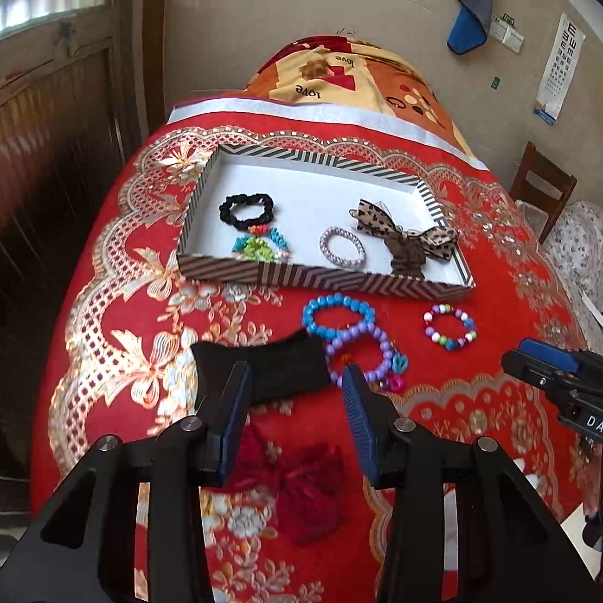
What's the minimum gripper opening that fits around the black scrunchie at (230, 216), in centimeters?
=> 6.3 centimeters
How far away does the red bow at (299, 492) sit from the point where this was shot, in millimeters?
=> 169 millimeters
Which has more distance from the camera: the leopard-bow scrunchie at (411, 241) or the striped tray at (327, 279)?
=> the leopard-bow scrunchie
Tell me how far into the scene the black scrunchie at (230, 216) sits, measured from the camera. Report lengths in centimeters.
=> 30.9 centimeters
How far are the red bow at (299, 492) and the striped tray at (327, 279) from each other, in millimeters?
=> 188 millimeters
